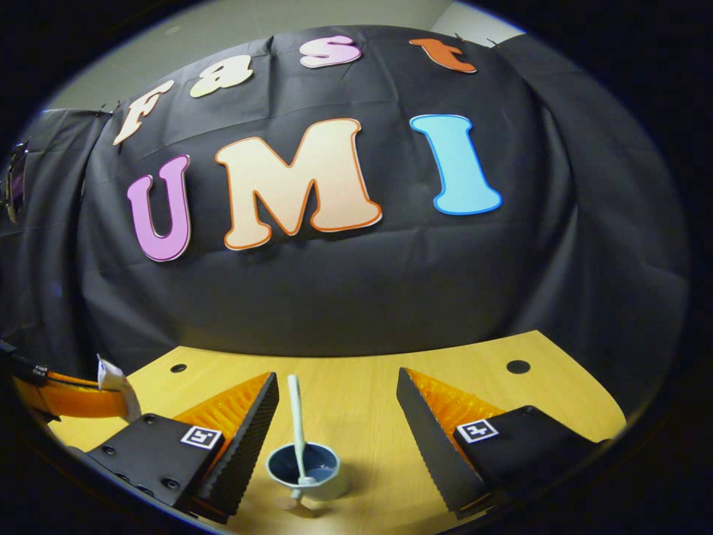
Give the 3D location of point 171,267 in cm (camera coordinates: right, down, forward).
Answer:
(-51.6, -0.3, 52.0)

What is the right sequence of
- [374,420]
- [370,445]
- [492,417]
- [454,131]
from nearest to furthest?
[492,417], [370,445], [374,420], [454,131]

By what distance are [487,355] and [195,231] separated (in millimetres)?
792

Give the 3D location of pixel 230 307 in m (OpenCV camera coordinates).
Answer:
(-0.338, 0.121, 0.570)

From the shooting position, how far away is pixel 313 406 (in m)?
0.356

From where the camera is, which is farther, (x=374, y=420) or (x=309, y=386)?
(x=309, y=386)

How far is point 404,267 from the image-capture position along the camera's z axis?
51.9 cm

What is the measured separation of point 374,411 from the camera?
329 mm

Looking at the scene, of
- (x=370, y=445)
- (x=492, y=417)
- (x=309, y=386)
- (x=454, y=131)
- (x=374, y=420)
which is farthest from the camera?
(x=454, y=131)

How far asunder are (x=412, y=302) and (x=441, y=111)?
0.569 m

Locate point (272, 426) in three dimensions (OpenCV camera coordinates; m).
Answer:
(-0.134, 0.301, 0.296)

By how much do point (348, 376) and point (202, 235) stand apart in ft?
1.751

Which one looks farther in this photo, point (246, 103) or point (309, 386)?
point (246, 103)

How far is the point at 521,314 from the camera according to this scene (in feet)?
1.750

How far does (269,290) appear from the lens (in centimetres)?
55.5

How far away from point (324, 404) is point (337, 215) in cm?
43.6

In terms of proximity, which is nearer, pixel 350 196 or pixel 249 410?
pixel 249 410

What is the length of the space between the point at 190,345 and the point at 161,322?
0.126 m

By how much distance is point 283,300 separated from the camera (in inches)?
21.88

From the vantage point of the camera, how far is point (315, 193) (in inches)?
20.05

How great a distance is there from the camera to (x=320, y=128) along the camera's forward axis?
1.605 feet

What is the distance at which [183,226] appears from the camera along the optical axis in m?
0.510

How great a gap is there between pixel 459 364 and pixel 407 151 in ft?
1.787
